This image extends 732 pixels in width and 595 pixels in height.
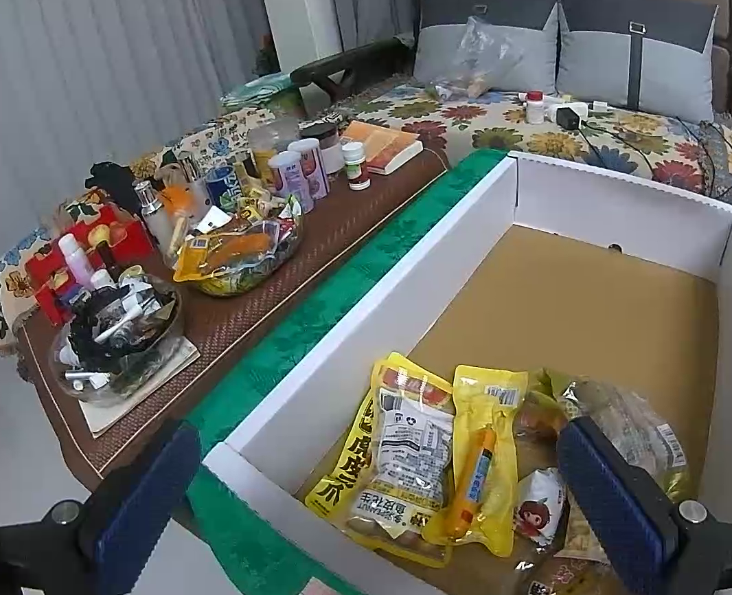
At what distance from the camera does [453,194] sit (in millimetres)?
630

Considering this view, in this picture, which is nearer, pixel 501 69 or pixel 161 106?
pixel 501 69

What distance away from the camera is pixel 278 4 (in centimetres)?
147.5

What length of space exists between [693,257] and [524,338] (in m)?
0.253

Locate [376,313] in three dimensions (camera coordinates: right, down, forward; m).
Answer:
(0.008, 0.013, 0.329)

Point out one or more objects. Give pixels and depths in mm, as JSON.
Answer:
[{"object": "snack packets", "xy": [439, 464], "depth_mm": 288}]

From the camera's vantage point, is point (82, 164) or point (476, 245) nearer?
point (476, 245)

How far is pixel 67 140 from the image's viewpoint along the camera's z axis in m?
1.982

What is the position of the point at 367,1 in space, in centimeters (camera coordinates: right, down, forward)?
(-0.3, -122.9, 144.6)

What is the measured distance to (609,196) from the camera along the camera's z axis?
432 millimetres

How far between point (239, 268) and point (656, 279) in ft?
1.876

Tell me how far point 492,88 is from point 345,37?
2.295ft

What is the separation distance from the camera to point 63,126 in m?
1.926

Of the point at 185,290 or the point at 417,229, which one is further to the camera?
the point at 185,290

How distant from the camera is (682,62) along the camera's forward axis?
2.859 feet

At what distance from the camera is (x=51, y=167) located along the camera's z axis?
1.962 meters

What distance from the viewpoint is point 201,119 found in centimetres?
263.7

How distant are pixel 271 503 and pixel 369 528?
0.262 ft
